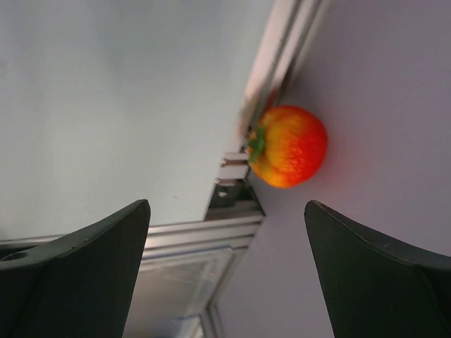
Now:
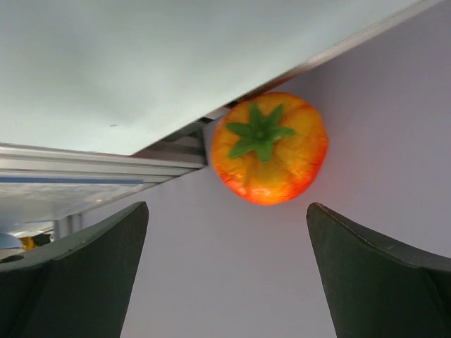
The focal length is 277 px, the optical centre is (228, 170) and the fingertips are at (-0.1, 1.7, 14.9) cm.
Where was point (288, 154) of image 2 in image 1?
[271, 156]
